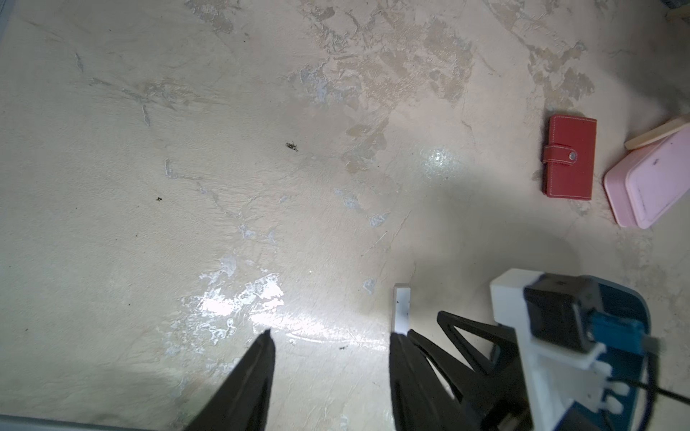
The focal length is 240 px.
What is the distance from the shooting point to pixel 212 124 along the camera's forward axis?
0.767 ft

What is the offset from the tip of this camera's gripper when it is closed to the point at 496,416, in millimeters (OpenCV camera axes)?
(106, 79, 66)

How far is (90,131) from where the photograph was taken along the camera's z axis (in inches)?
8.25

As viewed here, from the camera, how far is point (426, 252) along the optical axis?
293 mm

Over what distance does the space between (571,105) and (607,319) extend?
35.1cm

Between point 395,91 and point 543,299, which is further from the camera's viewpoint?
point 395,91

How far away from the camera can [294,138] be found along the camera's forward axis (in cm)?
25.3

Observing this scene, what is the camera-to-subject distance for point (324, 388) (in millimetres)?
264

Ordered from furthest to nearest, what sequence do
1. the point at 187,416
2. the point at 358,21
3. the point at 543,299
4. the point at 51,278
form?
the point at 358,21, the point at 187,416, the point at 51,278, the point at 543,299

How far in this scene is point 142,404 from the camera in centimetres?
22.1

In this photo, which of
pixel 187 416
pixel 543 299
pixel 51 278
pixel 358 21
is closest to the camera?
pixel 543 299

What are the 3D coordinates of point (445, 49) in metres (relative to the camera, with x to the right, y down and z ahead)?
(0.132, -0.184, 0.295)

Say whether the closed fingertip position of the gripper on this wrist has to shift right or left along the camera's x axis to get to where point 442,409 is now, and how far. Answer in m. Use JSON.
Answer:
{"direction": "right", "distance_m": 0.026}

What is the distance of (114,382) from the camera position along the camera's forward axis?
0.708 ft

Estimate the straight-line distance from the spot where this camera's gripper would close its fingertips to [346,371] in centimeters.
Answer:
21.1

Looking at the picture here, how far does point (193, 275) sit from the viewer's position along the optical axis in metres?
0.23

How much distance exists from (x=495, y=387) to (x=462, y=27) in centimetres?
35.8

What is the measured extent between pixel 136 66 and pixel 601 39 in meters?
0.60

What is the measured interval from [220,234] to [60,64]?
18.6cm

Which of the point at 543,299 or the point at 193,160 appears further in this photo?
the point at 193,160

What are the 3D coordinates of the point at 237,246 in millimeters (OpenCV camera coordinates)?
(-100, 33, 240)

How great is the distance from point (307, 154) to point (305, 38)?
0.373ft

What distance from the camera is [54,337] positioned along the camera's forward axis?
20.4cm

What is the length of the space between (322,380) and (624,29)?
63.9cm

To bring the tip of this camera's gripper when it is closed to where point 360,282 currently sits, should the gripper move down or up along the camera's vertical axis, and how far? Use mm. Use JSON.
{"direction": "down", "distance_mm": 25}

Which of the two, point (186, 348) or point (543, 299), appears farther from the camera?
point (186, 348)

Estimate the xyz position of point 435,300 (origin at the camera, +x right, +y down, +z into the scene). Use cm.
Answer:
(11.9, 10.3, 29.6)
